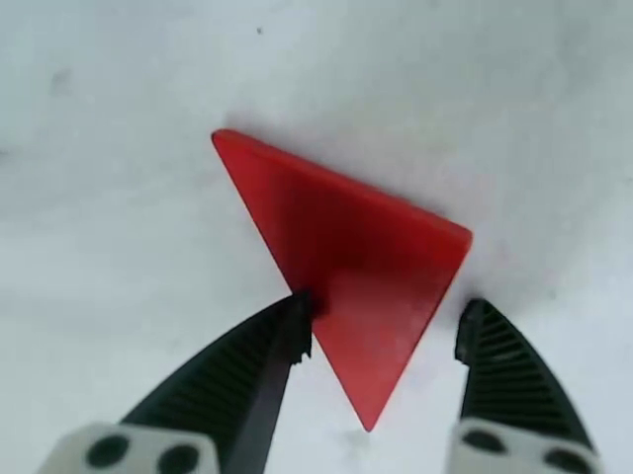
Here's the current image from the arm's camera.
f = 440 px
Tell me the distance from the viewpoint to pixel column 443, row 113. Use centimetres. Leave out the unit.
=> 10.5
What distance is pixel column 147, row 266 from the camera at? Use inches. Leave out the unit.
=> 6.0
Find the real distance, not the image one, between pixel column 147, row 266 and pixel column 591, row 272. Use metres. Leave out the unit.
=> 0.135
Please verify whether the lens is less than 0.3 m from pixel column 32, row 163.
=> Yes
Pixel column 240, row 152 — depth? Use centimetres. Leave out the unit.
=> 12.1
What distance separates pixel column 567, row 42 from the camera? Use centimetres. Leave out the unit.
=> 9.3
